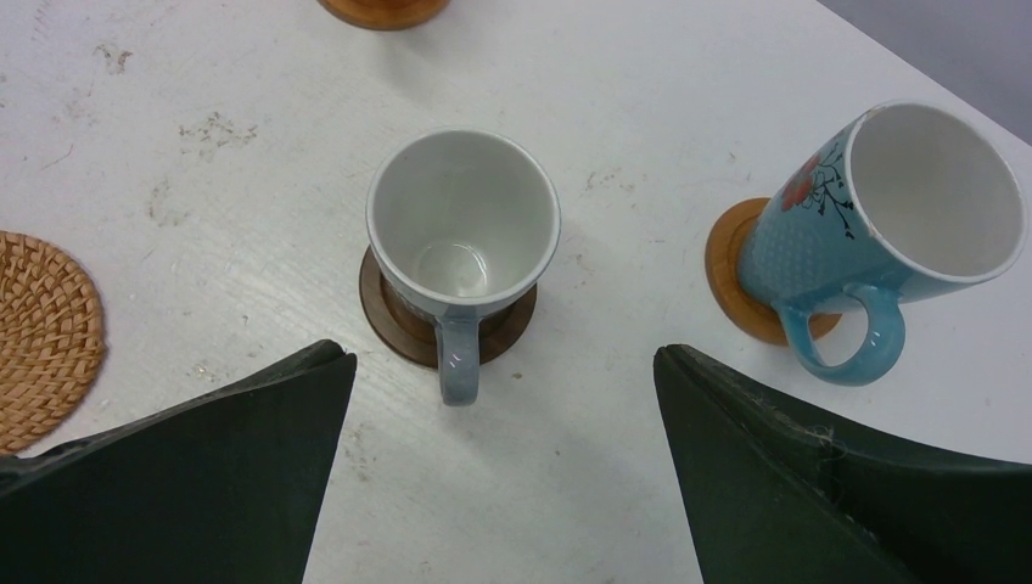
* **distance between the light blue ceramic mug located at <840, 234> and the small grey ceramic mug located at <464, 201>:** 15.6 centimeters
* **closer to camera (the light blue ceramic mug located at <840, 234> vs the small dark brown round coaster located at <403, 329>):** the light blue ceramic mug
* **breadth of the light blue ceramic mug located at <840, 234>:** 7.3 centimeters
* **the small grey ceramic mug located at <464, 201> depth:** 23.7 centimeters
